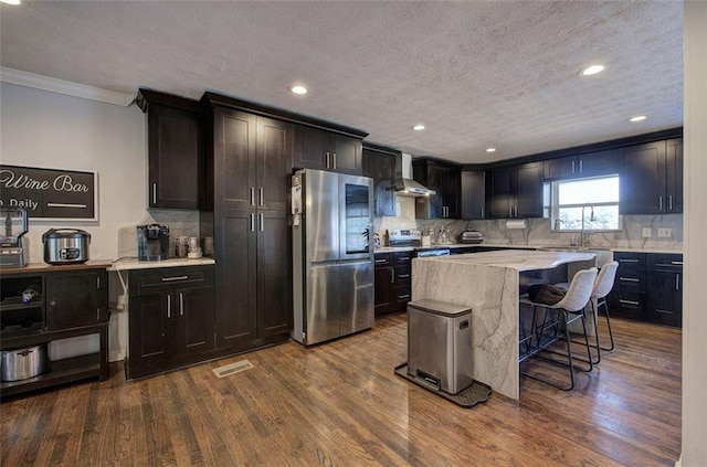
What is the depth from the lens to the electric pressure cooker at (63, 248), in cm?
243.9
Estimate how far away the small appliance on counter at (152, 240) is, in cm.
288.9
